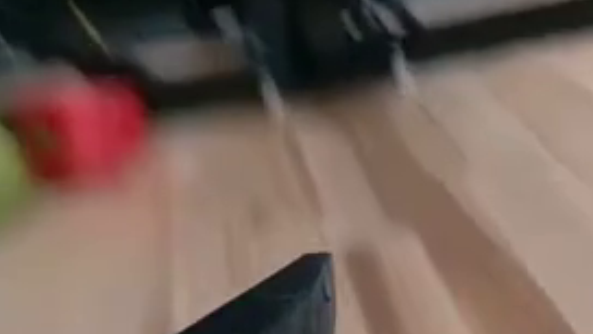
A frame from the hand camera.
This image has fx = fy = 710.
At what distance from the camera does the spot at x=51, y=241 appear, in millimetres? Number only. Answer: 455
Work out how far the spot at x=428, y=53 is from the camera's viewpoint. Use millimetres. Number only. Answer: 593
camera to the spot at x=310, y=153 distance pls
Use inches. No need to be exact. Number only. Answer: 19
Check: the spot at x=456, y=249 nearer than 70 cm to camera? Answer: yes
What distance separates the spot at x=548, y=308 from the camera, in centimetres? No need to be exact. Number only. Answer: 32
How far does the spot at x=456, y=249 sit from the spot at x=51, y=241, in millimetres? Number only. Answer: 240
